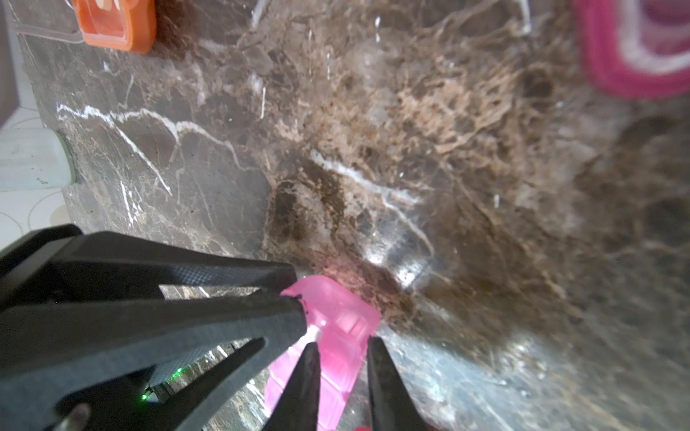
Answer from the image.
planar gripper move to the orange box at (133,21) - left: 10.4 centimetres, then up: 11.4 centimetres
the orange box forward distance from tips along the gripper's axis - 8.0 centimetres
